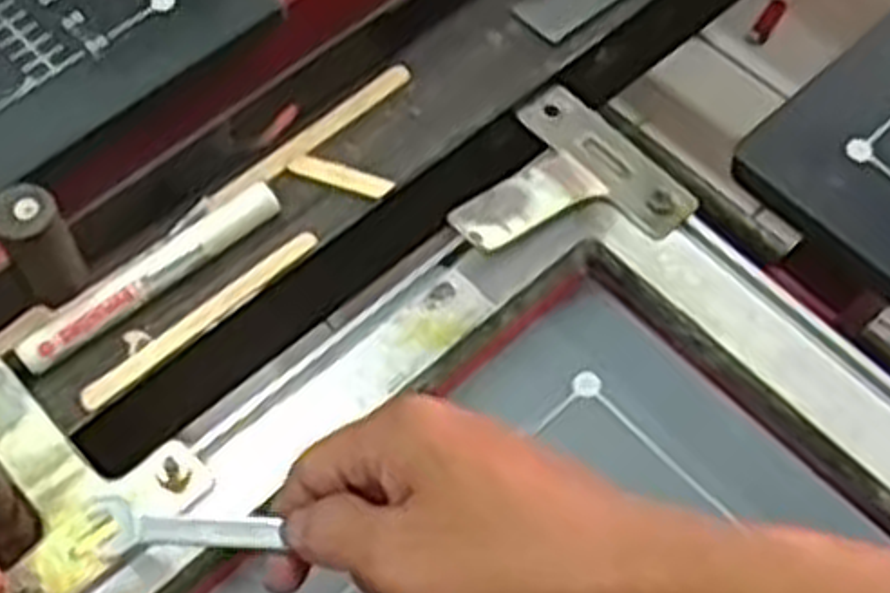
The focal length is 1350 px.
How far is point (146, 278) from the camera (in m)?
0.528
